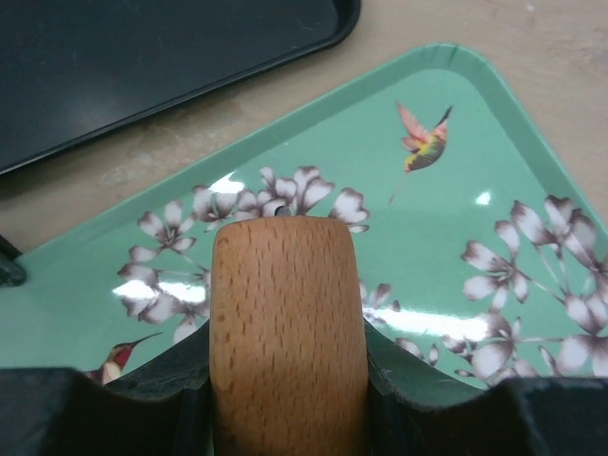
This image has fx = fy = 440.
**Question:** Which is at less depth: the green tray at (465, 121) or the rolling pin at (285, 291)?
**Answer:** rolling pin

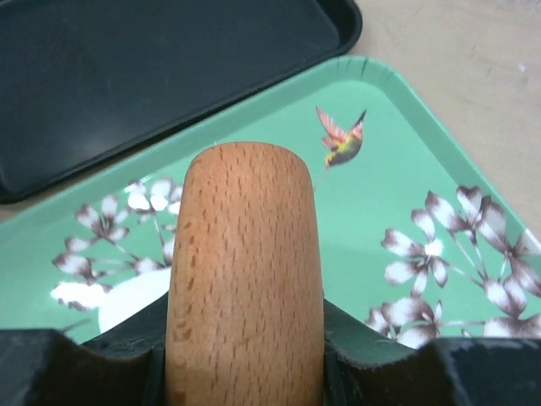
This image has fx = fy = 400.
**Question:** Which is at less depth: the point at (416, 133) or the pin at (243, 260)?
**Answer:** pin at (243, 260)

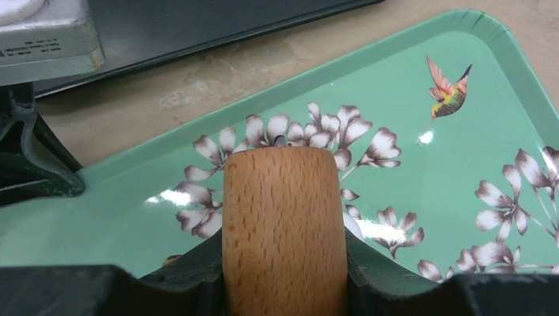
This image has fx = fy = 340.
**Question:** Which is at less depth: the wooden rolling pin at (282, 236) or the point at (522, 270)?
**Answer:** wooden rolling pin at (282, 236)

